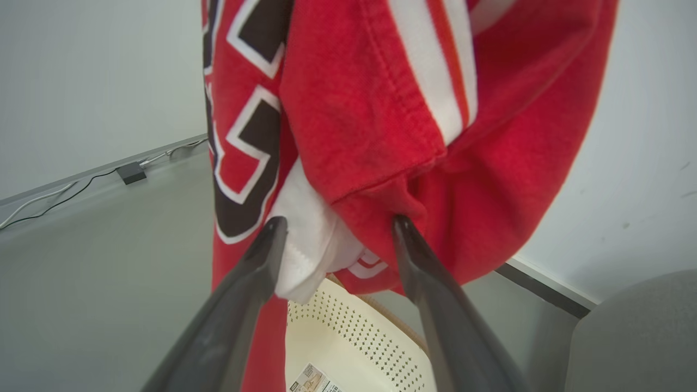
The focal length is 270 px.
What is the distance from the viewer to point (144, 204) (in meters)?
0.717

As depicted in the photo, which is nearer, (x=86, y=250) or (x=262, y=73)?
(x=262, y=73)

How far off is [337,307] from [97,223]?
0.671 metres

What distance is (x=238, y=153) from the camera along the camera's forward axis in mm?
96

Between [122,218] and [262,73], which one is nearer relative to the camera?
[262,73]

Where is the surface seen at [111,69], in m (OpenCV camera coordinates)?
(-0.558, -0.347, 0.582)

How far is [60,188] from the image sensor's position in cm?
63.0

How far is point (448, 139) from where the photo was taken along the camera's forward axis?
0.304 ft

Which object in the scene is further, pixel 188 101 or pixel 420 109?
pixel 188 101

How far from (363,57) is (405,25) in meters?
0.015

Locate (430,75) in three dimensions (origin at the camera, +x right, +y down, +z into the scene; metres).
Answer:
(0.026, -0.045, 0.083)

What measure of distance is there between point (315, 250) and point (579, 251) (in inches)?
24.80

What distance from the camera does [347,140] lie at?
0.092 meters

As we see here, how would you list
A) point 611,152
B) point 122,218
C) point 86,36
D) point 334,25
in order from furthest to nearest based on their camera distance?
point 122,218, point 86,36, point 611,152, point 334,25

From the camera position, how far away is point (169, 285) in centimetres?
55.7

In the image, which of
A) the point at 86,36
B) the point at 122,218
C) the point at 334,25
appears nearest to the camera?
the point at 334,25

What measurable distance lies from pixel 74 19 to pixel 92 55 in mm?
71

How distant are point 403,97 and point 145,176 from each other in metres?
0.948

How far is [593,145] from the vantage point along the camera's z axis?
42.6 centimetres

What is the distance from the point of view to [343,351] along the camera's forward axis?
49.7cm

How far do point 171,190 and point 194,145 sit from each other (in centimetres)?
17.0

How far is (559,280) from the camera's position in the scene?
568 mm

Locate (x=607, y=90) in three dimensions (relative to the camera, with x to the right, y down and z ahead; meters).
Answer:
(0.399, -0.196, 0.383)
